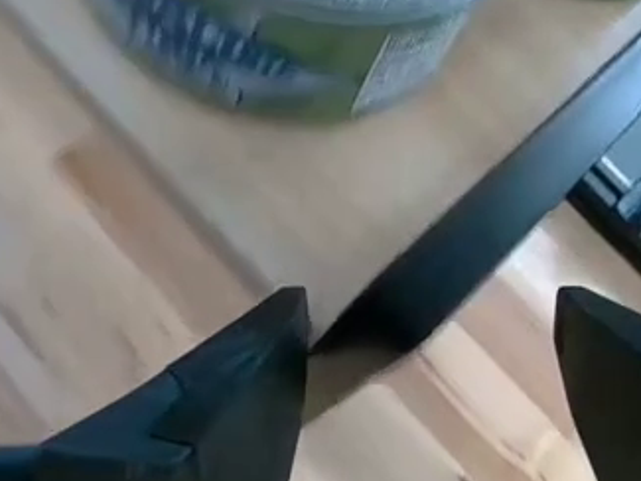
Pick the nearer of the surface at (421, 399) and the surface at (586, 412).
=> surface at (586, 412)
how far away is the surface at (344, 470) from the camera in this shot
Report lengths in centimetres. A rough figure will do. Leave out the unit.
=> 25
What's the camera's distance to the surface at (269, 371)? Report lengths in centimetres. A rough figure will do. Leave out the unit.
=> 8
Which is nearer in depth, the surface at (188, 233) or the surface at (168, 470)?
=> surface at (168, 470)
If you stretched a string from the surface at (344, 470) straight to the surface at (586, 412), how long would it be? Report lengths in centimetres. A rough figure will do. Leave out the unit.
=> 17
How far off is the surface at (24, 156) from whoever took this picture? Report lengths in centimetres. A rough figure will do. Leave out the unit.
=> 27
